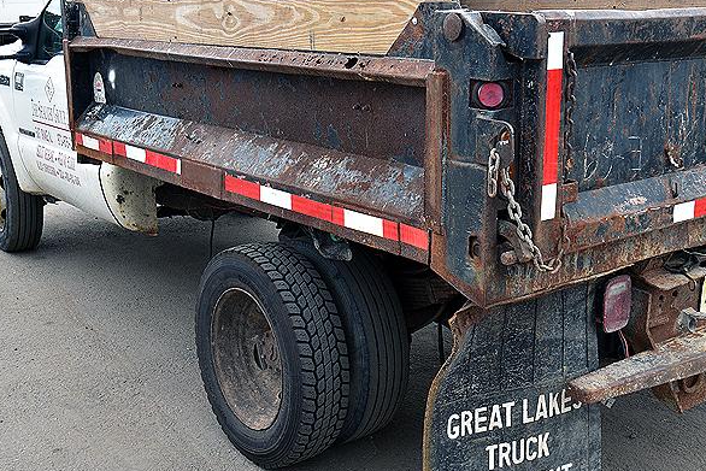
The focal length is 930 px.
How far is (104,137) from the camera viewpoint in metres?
4.72

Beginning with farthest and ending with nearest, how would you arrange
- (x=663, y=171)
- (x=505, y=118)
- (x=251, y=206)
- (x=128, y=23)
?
(x=128, y=23) > (x=251, y=206) > (x=663, y=171) > (x=505, y=118)

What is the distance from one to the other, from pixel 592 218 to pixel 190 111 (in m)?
2.08

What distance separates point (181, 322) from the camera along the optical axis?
555cm

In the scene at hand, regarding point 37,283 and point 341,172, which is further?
point 37,283

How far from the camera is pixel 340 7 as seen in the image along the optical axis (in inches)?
121

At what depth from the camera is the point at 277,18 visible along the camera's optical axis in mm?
3426

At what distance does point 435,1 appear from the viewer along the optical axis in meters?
2.65

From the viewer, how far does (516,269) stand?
8.43 ft

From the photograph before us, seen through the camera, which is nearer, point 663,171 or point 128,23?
point 663,171

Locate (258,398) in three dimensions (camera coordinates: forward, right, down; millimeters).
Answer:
(3962, -391, 675)

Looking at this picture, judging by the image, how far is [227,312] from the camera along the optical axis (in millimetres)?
3962

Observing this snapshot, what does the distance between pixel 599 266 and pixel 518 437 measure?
0.63 m

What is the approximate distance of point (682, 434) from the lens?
405 cm

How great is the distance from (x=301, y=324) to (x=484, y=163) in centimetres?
118

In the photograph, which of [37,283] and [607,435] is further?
[37,283]

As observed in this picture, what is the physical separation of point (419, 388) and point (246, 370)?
962 mm

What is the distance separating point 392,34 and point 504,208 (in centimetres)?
73

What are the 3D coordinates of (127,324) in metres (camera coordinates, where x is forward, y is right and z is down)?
(5.53, -1.30, 0.51)

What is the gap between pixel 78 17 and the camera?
4.87 meters

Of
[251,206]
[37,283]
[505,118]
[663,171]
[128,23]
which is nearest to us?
[505,118]

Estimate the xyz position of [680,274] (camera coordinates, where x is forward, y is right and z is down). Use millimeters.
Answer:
(3187, 1142, 136)

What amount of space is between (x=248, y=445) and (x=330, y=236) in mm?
988
